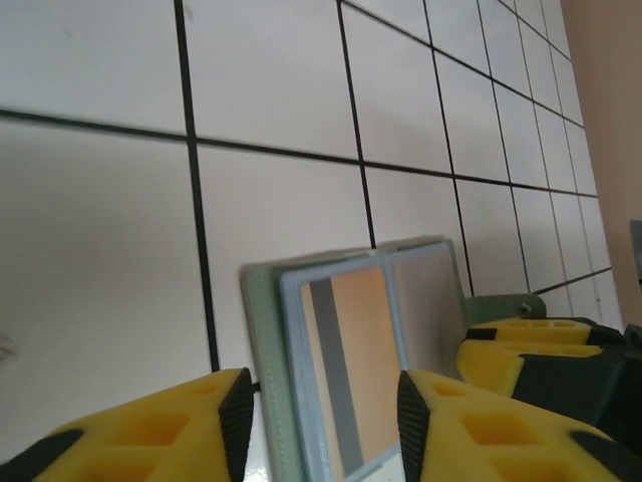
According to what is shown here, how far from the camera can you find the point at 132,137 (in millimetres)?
141

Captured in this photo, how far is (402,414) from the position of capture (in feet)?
0.282

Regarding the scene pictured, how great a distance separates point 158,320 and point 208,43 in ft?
0.380

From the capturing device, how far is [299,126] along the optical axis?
0.195 m

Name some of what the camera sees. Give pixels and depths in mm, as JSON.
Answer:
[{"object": "striped card", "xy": [356, 373], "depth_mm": 184}]

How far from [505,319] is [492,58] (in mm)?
260

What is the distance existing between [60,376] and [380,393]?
135mm

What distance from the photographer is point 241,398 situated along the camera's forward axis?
84 mm

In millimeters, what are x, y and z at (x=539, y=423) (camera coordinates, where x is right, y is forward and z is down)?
(37, 66, 30)

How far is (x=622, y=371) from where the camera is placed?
161 millimetres

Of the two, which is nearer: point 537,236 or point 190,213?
point 190,213

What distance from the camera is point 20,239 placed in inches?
4.52

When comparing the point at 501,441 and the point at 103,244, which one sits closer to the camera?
the point at 501,441

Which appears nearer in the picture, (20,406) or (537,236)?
(20,406)

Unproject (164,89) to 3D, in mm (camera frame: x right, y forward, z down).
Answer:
(-59, 151, -59)

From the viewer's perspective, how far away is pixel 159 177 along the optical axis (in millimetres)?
145

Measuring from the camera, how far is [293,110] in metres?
0.194

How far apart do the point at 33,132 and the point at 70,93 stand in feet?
0.060
